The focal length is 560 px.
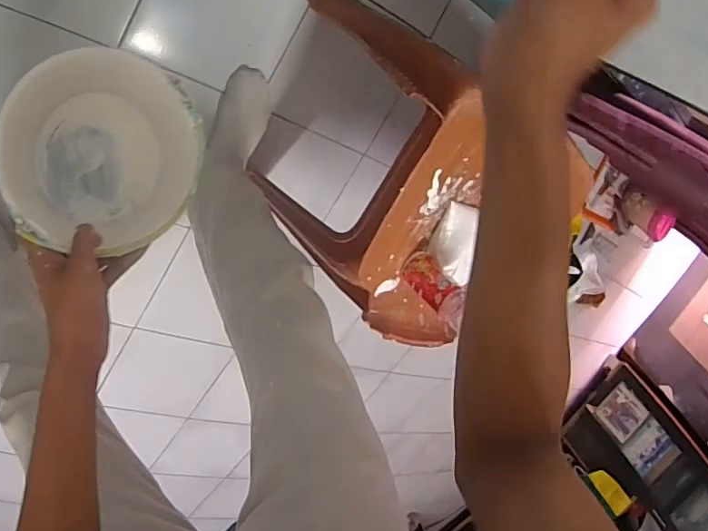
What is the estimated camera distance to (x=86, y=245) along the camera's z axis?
411 millimetres

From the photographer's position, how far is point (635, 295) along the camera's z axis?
7.984 ft

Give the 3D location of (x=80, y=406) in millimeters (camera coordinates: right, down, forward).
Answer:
(-201, 115, 384)

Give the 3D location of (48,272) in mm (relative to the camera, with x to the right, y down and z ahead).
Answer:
(-240, 10, 398)

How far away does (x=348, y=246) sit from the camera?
2.732 ft

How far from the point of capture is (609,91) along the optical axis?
1.03 meters

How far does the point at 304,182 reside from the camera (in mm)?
1153

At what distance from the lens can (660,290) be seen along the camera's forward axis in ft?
7.95

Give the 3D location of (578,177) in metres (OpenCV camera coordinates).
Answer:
(0.406, -0.134, 0.925)

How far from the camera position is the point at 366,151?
120.0 centimetres

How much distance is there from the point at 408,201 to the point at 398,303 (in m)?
0.19

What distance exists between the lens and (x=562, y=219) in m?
0.30

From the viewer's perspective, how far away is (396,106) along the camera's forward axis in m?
1.19
